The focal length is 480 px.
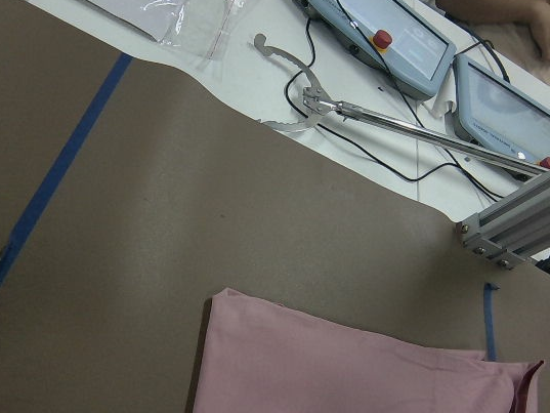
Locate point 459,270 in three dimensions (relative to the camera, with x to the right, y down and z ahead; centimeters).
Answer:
(18.1, 6.3, 47.5)

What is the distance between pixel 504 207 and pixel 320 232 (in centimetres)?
18.8

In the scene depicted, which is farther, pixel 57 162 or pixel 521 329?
pixel 521 329

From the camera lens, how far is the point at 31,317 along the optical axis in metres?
0.269

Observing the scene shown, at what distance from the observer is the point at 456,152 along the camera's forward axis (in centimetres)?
79.5

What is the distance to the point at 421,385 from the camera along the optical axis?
0.381m

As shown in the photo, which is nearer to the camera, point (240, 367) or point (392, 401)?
point (240, 367)

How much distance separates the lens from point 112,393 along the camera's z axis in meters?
0.269

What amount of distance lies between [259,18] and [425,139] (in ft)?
0.996

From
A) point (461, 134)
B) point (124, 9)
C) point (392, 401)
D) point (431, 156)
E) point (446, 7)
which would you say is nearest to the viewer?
point (392, 401)

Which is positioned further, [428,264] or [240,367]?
[428,264]

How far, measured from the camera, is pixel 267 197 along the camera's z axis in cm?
40.3

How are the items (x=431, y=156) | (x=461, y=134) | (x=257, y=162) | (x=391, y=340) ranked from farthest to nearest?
(x=461, y=134)
(x=431, y=156)
(x=257, y=162)
(x=391, y=340)

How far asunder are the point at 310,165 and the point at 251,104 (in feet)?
0.652

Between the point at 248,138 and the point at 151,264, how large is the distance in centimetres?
15.7

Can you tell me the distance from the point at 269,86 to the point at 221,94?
82 millimetres

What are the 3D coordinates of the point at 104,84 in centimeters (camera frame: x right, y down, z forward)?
(-13.6, -9.8, 37.9)

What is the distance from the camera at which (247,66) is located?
0.647m

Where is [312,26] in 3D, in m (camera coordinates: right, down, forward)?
(0.060, -0.289, 0.776)

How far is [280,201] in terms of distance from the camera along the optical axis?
0.407m

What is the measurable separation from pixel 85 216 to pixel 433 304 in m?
0.306

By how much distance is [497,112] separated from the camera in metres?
0.868

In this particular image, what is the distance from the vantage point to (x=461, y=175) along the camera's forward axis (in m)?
0.766
